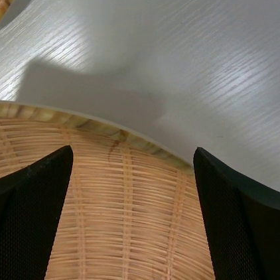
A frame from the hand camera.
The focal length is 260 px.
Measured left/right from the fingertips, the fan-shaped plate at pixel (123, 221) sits 0.9 centimeters to the left.
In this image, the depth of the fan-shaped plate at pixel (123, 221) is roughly 20.7 centimeters.
